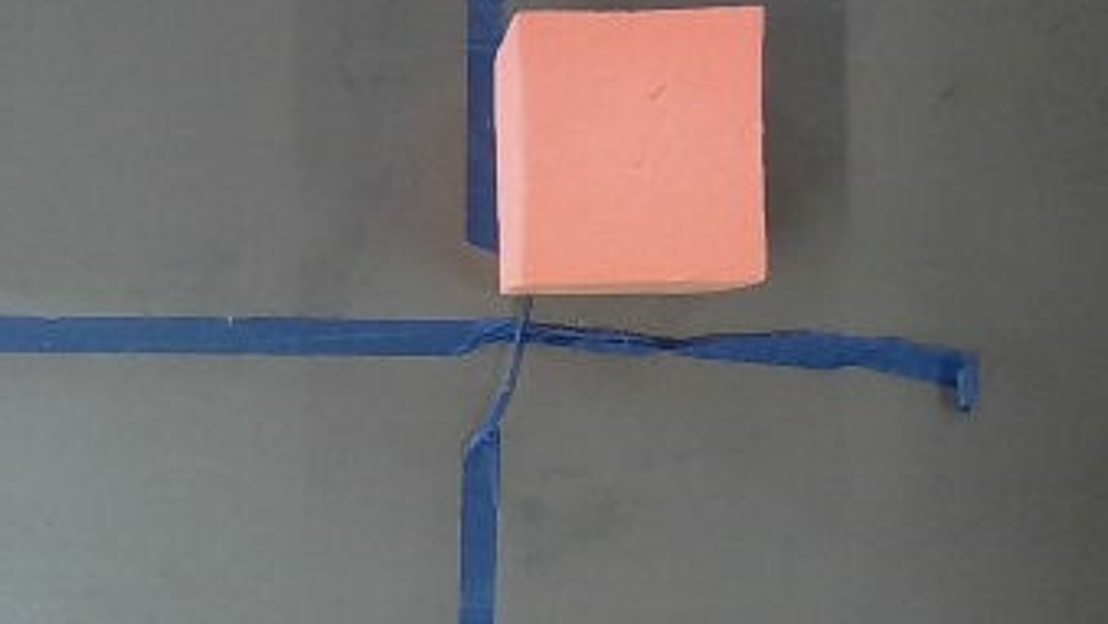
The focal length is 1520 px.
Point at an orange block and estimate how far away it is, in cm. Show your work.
Position in the image: (625, 115)
Opposite edges: (628, 15), (632, 293)
Apparent size = √((632 - 628)² + (293 - 15)²) = 278 px
Actual size ≈ 6.3 cm
Depth = focal length · actual size / apparent size = 1520 · 6.3 / 278 = 34.4 cm
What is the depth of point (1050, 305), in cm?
41.4
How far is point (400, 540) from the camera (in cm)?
42.5
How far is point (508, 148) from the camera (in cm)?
37.5
